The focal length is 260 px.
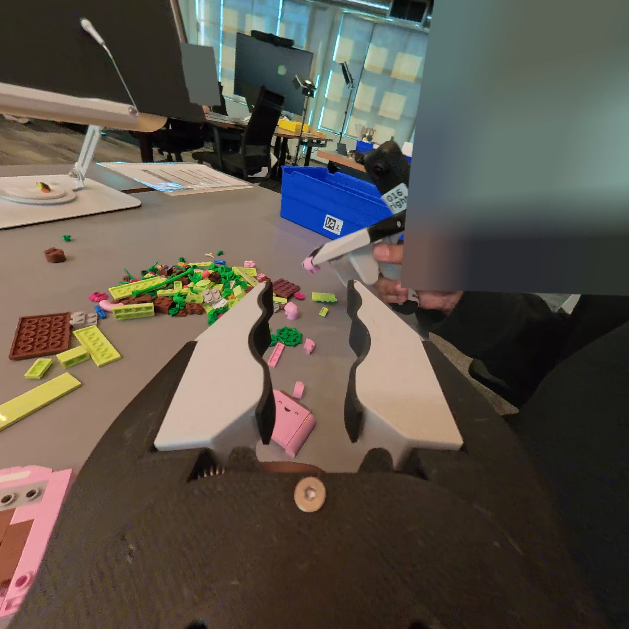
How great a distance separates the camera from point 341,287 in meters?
0.411

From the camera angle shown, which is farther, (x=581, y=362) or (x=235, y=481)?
(x=581, y=362)

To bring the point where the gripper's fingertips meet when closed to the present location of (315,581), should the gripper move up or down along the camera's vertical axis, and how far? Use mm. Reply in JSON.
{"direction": "down", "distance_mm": 55}

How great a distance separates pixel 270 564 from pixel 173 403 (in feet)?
0.151

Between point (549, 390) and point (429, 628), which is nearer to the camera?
point (429, 628)

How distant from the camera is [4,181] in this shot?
395mm

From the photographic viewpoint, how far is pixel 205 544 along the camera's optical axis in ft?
0.143

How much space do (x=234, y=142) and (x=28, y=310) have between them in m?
2.735

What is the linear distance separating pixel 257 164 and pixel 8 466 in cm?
258.8

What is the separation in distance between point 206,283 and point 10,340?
6.18 inches

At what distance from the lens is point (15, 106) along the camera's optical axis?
27.7cm

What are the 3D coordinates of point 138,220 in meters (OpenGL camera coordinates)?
(-0.279, 0.148, -0.419)

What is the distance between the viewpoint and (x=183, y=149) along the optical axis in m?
2.493

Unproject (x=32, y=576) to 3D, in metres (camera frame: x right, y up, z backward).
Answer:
(-0.109, -0.102, -0.102)

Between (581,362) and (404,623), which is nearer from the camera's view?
(404,623)

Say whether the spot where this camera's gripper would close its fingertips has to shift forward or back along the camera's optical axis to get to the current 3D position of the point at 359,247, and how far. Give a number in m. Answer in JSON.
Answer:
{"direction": "forward", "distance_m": 0.119}

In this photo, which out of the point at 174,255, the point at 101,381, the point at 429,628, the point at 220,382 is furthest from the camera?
the point at 174,255

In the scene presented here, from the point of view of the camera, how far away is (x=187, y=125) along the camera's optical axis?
2306 mm

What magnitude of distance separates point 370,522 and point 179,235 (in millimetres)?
458

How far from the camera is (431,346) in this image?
9.3 cm

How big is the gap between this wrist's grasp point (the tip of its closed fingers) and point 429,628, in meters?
0.131

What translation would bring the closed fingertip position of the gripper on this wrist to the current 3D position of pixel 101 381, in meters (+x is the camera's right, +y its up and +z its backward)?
(-0.160, -0.065, -0.045)

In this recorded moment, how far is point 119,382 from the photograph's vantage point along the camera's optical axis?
0.658ft

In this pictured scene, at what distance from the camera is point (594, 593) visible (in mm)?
137

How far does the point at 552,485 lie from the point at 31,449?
323mm

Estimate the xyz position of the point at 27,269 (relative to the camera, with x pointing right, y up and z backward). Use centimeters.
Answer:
(-29.4, 4.6, -27.1)

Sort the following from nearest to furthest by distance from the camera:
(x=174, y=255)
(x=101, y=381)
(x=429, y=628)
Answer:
1. (x=429, y=628)
2. (x=101, y=381)
3. (x=174, y=255)
